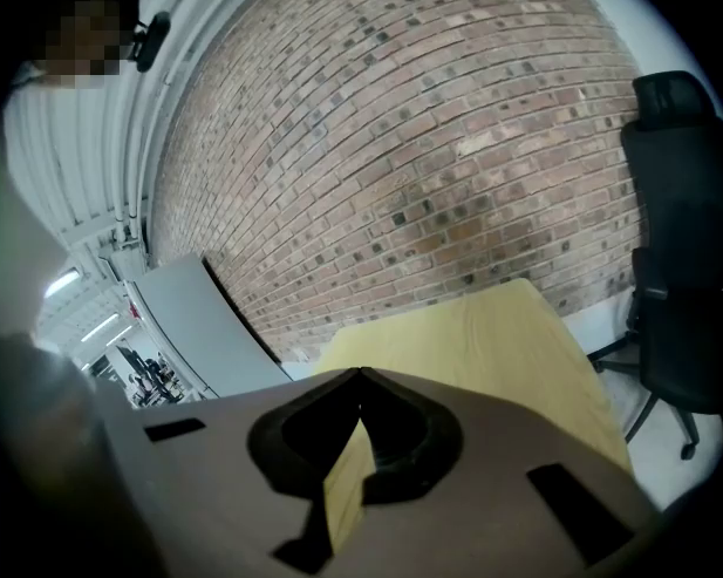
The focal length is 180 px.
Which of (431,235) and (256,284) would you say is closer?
(431,235)

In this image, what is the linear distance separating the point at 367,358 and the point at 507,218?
23.50 inches

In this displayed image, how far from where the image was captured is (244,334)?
121.1 centimetres

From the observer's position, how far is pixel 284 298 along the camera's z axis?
96.7 cm

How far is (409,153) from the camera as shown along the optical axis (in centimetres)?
44.6

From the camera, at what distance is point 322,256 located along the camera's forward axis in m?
0.738

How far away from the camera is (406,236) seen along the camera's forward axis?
586 mm

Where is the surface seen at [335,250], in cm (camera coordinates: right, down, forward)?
(-10.5, -15.8, 70.4)

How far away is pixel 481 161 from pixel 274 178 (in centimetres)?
76.0

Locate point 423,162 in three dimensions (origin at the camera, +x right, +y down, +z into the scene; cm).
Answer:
(19.1, -38.3, 44.9)

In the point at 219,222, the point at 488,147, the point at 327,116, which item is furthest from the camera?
the point at 219,222

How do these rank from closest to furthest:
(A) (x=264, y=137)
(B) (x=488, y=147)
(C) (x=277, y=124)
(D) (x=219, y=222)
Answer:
(B) (x=488, y=147)
(C) (x=277, y=124)
(A) (x=264, y=137)
(D) (x=219, y=222)

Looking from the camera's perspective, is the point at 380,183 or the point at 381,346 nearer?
the point at 381,346

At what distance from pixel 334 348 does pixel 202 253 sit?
53.56 inches

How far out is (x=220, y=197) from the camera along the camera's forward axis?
0.756 m

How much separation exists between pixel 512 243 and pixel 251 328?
1.735m

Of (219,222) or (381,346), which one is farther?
(219,222)

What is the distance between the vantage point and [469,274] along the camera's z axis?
0.577m

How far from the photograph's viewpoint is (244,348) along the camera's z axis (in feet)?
3.861

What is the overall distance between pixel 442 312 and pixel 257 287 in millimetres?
1042

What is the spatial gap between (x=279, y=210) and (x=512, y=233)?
900mm

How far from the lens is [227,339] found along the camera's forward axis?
3.566ft

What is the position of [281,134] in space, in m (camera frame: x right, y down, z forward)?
(-0.311, -0.600, 0.510)
